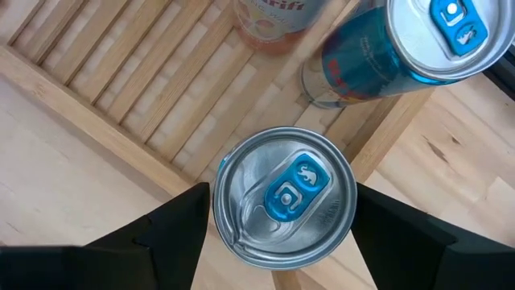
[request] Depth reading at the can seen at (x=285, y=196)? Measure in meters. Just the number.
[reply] 0.091
